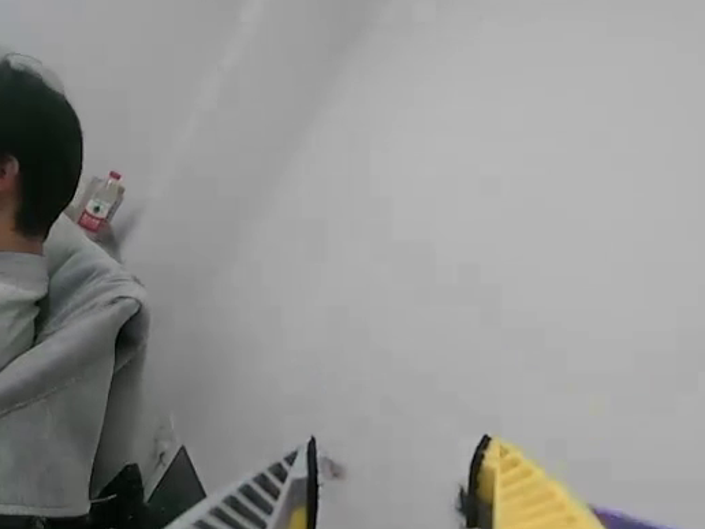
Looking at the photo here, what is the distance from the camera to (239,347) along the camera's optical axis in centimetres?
133.7

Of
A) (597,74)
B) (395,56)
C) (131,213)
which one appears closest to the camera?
(597,74)

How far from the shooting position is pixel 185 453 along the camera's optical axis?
137.2 cm

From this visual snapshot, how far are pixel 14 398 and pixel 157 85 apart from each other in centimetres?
132.5

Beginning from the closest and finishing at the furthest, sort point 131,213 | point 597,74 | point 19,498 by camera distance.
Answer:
point 19,498 < point 597,74 < point 131,213

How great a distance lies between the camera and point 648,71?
0.89 metres

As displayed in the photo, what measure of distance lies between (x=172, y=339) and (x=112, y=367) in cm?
77.5

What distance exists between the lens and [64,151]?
0.77 metres

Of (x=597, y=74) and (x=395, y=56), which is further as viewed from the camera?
(x=395, y=56)

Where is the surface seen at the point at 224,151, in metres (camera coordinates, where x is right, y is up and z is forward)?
(-0.346, 0.307, 1.694)

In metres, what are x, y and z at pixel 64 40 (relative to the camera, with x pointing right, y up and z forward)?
(-0.802, 0.624, 1.760)

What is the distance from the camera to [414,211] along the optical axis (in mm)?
1117

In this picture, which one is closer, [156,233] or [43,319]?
[43,319]

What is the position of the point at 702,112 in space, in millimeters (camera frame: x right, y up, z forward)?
(452, 195, 805)

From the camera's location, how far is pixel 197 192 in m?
1.71

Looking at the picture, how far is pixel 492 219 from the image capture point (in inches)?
38.73

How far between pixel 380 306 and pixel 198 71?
109.1 centimetres

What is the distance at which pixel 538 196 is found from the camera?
935mm

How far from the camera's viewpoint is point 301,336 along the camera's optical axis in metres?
1.20

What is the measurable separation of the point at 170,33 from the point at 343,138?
769 millimetres

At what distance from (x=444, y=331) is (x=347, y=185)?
44.8 centimetres

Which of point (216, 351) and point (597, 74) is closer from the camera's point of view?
point (597, 74)

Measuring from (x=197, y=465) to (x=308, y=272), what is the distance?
464 mm
